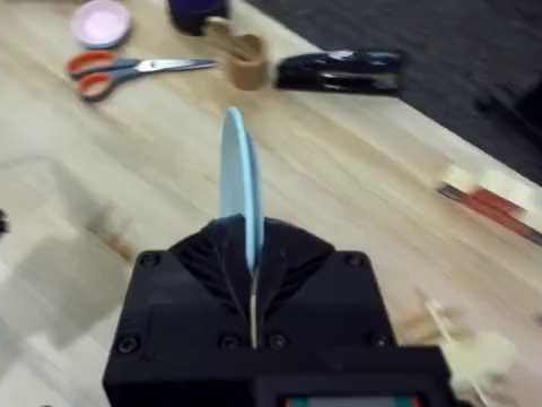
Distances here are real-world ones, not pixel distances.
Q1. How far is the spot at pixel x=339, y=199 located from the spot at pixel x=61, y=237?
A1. Around 35.6 cm.

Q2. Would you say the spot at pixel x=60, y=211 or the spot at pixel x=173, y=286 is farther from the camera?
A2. That would be the spot at pixel x=60, y=211.

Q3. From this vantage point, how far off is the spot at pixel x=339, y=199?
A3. Roughly 54.7 cm.

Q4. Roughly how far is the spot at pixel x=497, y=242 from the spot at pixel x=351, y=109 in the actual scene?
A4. 25.8 cm

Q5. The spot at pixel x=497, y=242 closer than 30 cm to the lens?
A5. no

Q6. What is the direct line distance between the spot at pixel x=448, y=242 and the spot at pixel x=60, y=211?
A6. Around 49.6 cm.

